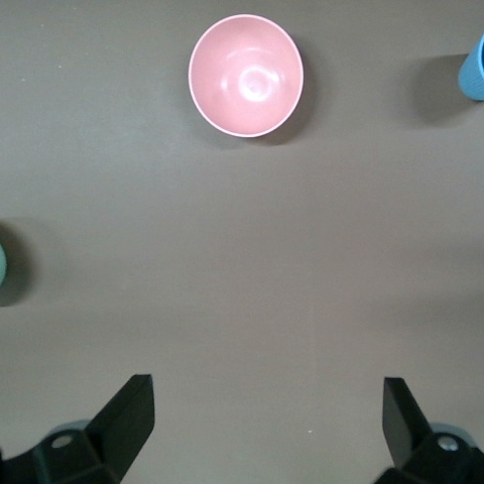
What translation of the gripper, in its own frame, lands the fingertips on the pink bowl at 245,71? 0.052 metres left / 0.237 metres up / 0.356 metres forward
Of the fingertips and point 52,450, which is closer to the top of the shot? The fingertips
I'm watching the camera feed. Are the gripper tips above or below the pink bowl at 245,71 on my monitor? Below
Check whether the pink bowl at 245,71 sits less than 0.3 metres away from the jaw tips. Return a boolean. False
